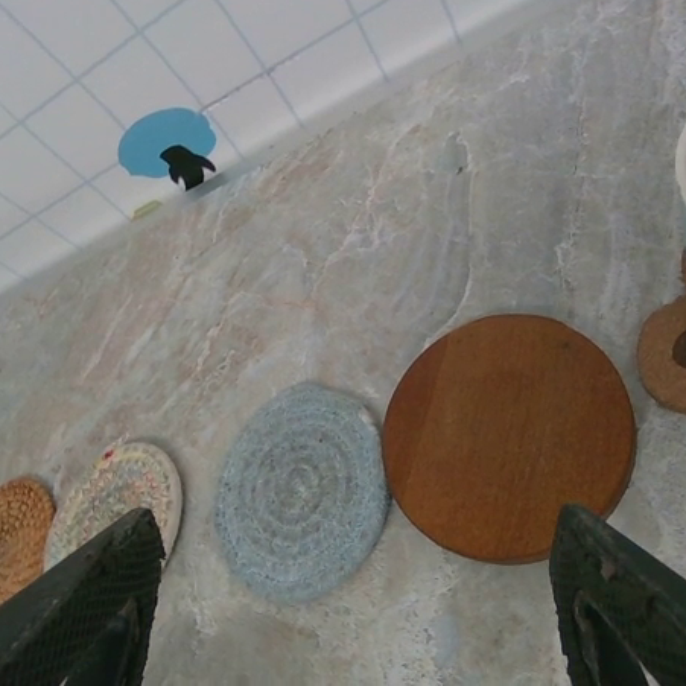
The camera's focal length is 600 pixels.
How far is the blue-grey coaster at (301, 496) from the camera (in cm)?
28.6
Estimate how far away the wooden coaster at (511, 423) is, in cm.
25.3
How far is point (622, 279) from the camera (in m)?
0.27
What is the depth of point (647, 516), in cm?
22.1
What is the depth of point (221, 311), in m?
0.40
